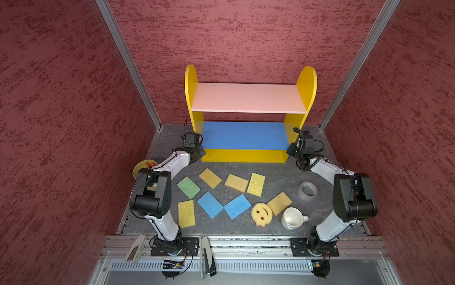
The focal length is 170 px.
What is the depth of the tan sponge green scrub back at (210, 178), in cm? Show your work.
Real span ≈ 11.6 cm
Edge pixels: (203, 170), (218, 185)
Span in the image = √((218 - 203)² + (185 - 170)²) = 21 px
Distance = focal length × real span / span in the image = 170 × 11.6 / 21 = 93.9 cm
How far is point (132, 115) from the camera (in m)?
0.96
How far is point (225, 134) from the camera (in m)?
0.99
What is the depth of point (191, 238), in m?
0.77
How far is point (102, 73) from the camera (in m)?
0.74
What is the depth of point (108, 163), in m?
0.77
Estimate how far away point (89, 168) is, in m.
0.67
